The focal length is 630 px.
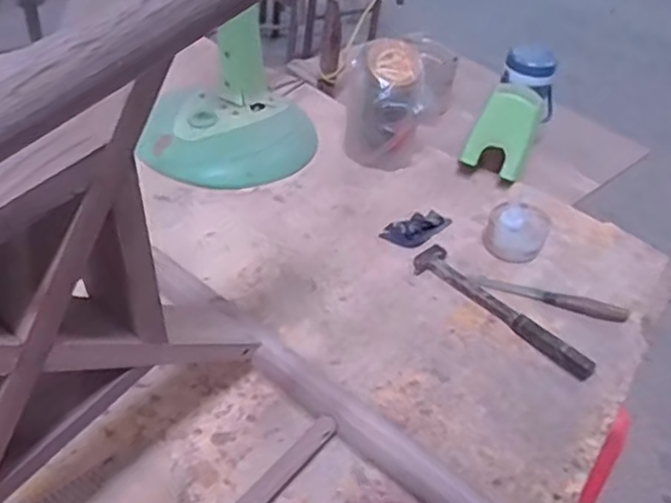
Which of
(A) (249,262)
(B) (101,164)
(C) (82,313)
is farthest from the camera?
(A) (249,262)

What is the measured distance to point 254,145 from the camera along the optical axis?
1.050 metres

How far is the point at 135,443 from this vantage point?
0.641 meters

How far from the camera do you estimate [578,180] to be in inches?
51.04

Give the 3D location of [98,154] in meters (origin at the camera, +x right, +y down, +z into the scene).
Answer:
(-0.129, -0.053, 0.341)

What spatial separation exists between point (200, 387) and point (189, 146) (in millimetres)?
451

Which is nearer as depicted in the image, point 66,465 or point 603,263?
point 66,465

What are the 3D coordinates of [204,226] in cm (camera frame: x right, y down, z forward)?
(-19.4, -3.8, 93.0)

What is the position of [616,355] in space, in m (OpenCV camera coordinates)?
(0.373, 0.138, 0.830)

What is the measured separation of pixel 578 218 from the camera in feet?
3.409

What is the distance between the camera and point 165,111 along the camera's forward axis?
3.460ft

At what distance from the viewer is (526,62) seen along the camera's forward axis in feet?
4.207

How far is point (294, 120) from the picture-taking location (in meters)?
1.116

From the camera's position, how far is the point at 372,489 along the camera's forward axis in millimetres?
634

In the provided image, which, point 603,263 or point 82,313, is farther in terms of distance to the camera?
point 603,263

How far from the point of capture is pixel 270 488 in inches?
23.29

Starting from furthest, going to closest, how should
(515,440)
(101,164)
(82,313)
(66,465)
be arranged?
(515,440) → (66,465) → (82,313) → (101,164)

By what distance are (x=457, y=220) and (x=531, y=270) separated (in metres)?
0.146

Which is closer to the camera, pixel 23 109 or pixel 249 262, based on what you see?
pixel 23 109

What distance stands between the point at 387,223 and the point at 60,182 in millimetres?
691

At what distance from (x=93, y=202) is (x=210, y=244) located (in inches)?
21.51

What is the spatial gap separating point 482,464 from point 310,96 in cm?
82.3

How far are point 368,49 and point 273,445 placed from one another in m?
0.650
